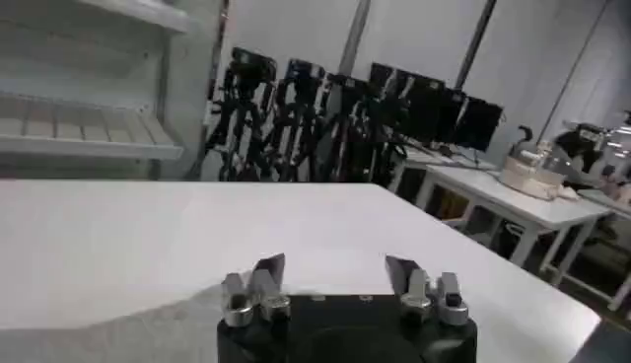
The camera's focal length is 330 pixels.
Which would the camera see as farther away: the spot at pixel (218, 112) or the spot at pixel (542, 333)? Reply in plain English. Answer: Farther: the spot at pixel (218, 112)
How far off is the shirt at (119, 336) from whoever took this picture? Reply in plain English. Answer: Roughly 0.29 m from the viewpoint.
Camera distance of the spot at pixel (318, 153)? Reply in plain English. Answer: Looks like 1.75 m.
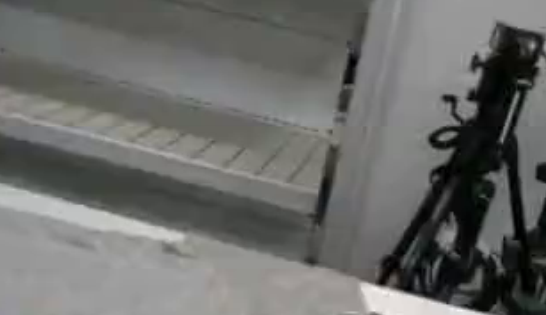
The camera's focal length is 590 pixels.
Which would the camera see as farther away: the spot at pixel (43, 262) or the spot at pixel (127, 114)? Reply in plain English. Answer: Farther: the spot at pixel (127, 114)
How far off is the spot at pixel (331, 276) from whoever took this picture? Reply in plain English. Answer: Roughly 0.58 m from the viewpoint.
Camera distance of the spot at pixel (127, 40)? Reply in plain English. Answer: Looks like 1.41 m.
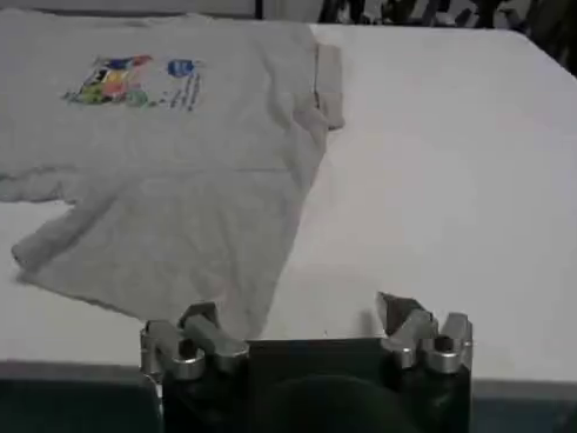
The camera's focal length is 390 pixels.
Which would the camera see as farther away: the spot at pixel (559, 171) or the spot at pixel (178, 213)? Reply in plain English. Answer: Farther: the spot at pixel (559, 171)
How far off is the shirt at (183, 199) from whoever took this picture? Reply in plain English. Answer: Roughly 0.32 m from the viewpoint.
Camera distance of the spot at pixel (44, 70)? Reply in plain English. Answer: Looks like 0.50 m.
